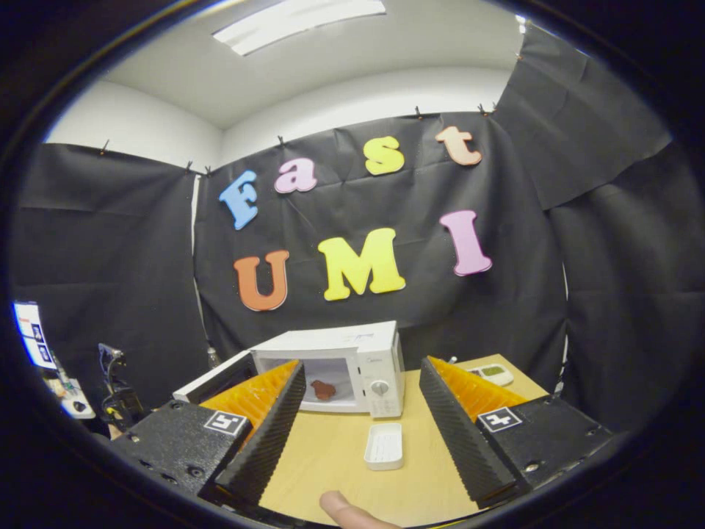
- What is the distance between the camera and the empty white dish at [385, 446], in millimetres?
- Somewhere near 327 millimetres.
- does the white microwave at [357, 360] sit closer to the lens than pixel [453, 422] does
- no
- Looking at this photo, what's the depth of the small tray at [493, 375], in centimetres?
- Looks like 56.6 centimetres.
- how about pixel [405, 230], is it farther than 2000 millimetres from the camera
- no
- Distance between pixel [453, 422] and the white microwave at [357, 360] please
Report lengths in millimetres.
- Straight line: 489 millimetres.
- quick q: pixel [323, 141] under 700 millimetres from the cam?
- no
